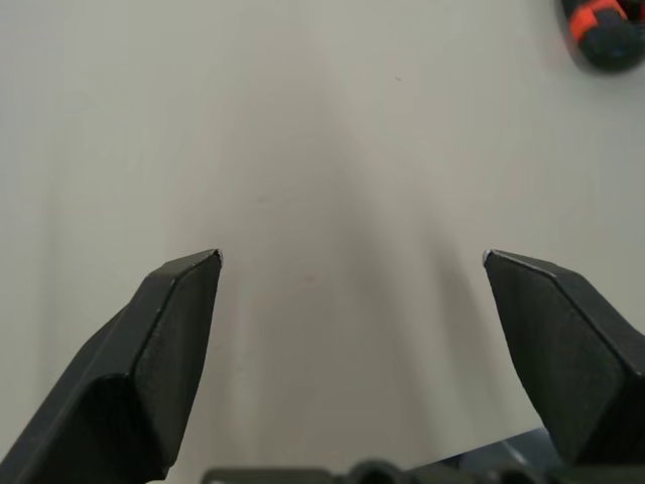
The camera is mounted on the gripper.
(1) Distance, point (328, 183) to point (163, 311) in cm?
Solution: 9.7 centimeters.
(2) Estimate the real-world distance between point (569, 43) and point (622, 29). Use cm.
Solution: 1.8 centimeters.
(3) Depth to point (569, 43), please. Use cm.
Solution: 17.4 centimeters.
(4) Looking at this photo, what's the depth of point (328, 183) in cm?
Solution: 15.3 centimeters.
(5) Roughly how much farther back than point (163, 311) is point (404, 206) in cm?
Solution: 8.1 centimeters.
